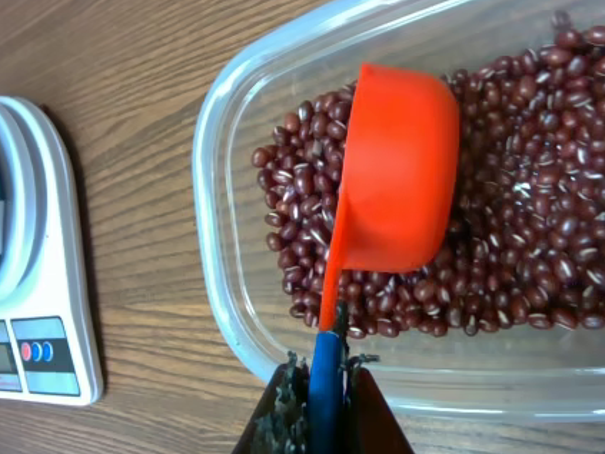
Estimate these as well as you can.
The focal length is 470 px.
depth reading for point column 285, row 126	0.17 m
point column 432, row 308 observed depth	0.16 m
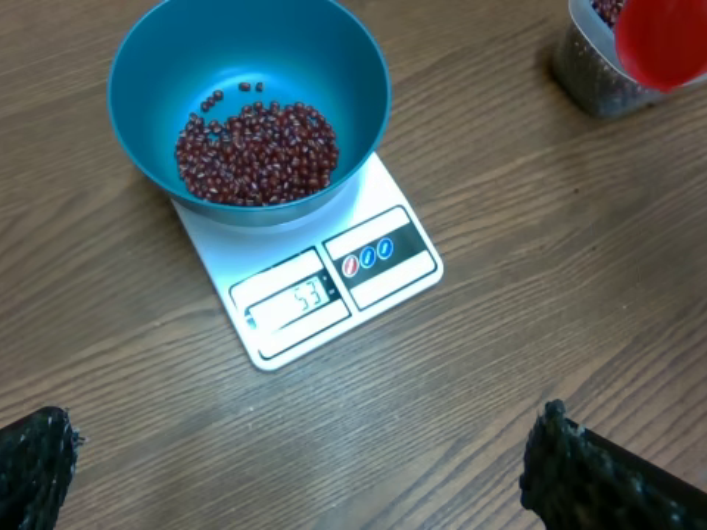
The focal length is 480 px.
depth reading for point column 128, row 227	0.34 m
point column 53, row 245 observed depth	0.33 m
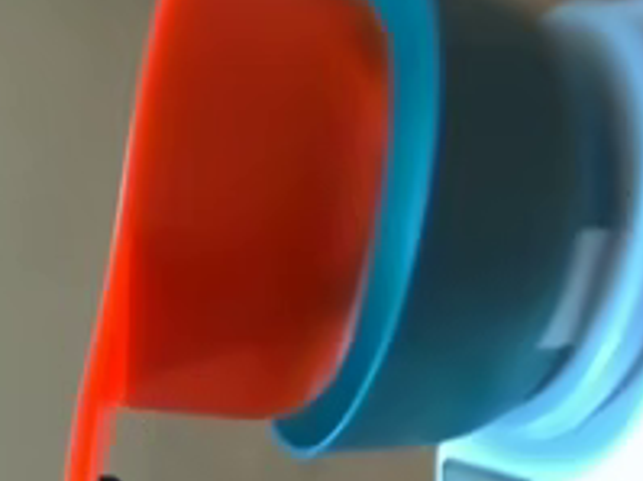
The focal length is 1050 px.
depth reading for point column 476, row 59	0.29 m
point column 567, row 330 observed depth	0.31 m
